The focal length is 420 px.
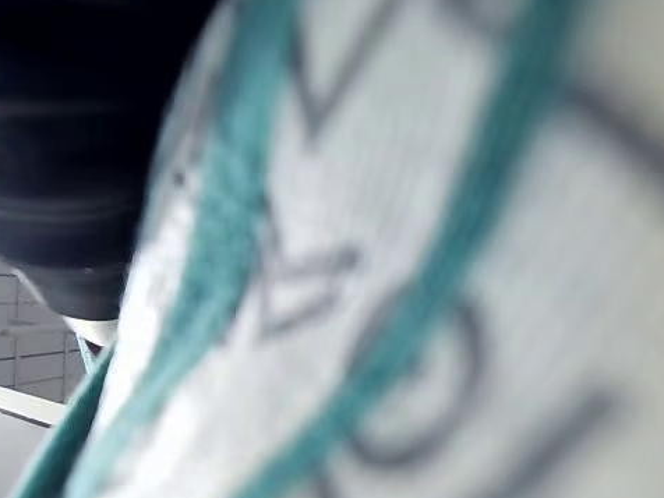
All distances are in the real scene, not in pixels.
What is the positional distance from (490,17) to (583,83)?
1.8 centimetres

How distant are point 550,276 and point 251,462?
0.07m

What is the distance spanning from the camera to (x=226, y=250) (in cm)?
10.1

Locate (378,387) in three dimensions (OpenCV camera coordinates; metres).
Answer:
(0.009, 0.026, 0.078)

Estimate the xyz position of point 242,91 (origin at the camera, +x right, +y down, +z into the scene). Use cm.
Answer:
(-2.1, -3.7, 10.0)

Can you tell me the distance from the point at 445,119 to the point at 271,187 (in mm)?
41

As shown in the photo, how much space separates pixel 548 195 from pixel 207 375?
79 mm

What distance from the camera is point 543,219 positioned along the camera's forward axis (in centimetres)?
6.5

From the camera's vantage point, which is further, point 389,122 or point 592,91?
point 389,122

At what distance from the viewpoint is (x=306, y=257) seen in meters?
0.09

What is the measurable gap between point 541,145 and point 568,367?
0.03 metres

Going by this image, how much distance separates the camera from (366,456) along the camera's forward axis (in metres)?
0.09

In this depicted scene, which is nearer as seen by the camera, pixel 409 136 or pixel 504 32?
pixel 504 32

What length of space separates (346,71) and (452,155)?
0.03 meters

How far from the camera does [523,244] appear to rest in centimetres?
6.6

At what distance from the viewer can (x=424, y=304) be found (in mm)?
74

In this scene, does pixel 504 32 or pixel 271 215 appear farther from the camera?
pixel 271 215

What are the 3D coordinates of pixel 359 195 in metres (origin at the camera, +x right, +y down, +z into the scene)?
(0.006, -0.011, 0.090)

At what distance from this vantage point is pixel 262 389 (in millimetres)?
92

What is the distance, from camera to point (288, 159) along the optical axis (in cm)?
9.6

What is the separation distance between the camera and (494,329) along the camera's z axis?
66 millimetres
